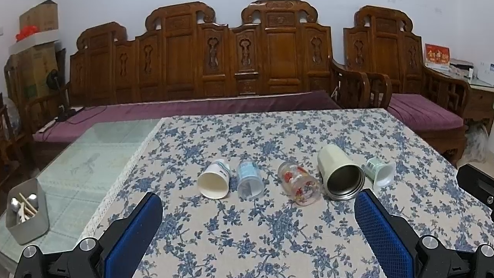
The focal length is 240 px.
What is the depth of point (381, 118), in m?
0.90
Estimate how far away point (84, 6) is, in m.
1.41
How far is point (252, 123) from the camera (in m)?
0.89
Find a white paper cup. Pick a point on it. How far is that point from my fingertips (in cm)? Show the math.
Where the fingertips would meet: pixel (258, 187), depth ≈ 13.1 cm
White paper cup: pixel (213, 183), depth ≈ 50.5 cm
Ahead = object depth - fingertip depth = 50.5 - 13.1 = 37.4 cm
Right of the fingertips ≈ -10.1 cm
Down from the fingertips ≈ 9.1 cm
Total distance = √(ahead² + right² + down²) = √(37.4² + (-10.1)² + 9.1²) = 39.8 cm
